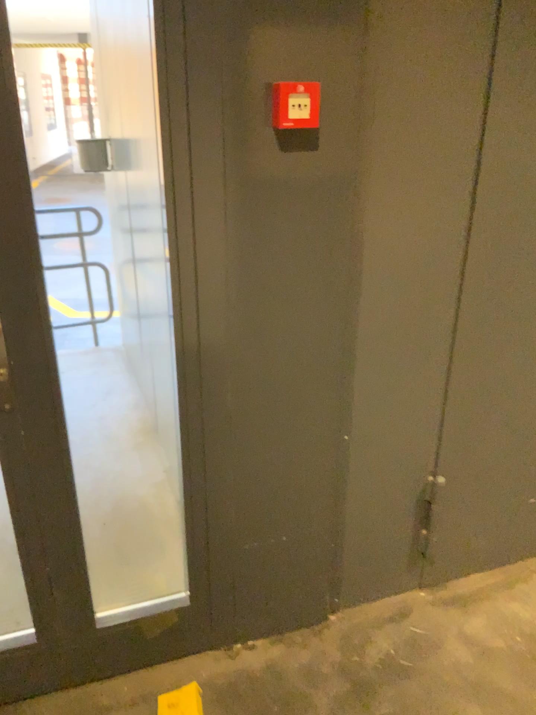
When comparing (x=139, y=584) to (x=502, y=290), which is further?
(x=139, y=584)

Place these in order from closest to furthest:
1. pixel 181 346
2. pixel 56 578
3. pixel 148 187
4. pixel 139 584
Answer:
pixel 181 346, pixel 56 578, pixel 139 584, pixel 148 187

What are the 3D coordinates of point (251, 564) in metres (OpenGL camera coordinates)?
(-0.04, -0.61, -1.71)

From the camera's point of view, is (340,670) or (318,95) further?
(340,670)

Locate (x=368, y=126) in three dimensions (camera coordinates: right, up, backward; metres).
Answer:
(0.23, 0.50, -1.35)

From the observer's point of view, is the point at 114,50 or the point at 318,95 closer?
the point at 318,95

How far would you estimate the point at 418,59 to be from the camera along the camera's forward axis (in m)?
1.33

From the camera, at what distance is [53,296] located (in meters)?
3.58

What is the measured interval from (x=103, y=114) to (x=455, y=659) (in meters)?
3.03

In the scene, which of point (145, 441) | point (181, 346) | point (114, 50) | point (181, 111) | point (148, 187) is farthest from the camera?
point (148, 187)

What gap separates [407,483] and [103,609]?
1.05 meters

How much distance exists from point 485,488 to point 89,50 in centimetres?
287

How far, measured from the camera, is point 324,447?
1.62 meters

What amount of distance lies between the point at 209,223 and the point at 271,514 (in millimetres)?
822

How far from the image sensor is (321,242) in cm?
140

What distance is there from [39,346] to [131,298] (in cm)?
239

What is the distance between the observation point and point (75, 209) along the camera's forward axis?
3434mm

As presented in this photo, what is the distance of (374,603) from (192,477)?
0.85 metres

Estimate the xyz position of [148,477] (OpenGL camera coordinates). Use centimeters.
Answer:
(-51, -55, -258)

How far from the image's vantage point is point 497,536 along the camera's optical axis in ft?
6.76

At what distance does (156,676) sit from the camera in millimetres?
1693

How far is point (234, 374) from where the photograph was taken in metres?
1.46

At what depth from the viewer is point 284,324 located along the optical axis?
1446 mm
